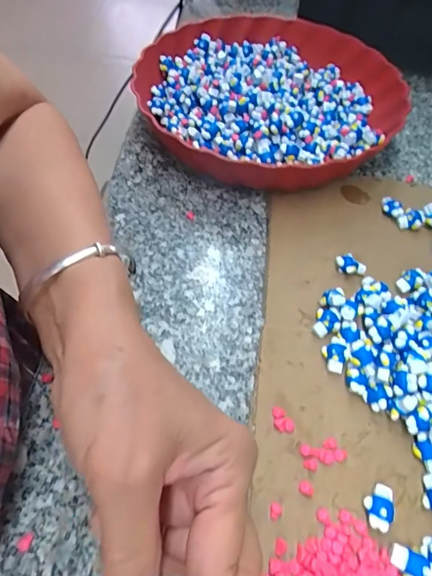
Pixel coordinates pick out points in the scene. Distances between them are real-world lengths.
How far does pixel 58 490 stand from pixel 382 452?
7.27 inches

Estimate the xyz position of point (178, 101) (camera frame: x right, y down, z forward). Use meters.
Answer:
(-0.036, -0.180, 0.398)

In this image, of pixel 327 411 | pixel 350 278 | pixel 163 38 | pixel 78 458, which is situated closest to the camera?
pixel 78 458

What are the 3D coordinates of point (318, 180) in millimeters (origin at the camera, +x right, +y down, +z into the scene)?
(84, -89, 338)

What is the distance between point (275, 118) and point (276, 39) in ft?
0.59

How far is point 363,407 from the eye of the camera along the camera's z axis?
25.5cm

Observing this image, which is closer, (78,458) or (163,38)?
(78,458)

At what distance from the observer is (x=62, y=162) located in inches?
10.62

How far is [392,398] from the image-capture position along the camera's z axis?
0.25 meters

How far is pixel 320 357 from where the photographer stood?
0.27 metres

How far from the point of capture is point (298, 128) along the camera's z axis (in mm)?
340

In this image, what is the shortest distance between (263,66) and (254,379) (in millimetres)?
308

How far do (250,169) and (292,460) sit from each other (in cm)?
20.6

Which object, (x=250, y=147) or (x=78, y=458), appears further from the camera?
(x=250, y=147)

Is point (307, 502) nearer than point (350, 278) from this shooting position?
Yes

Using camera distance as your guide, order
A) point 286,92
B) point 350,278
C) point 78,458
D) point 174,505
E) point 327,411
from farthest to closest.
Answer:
1. point 286,92
2. point 350,278
3. point 327,411
4. point 174,505
5. point 78,458

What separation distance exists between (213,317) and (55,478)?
13.7 cm

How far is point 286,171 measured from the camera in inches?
12.37

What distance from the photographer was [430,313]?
277 mm

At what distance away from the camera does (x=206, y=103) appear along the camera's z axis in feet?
1.24

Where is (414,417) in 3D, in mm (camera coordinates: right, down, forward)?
(114, 75, 236)

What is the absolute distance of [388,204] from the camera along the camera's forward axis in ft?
1.13

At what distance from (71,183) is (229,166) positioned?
0.395ft
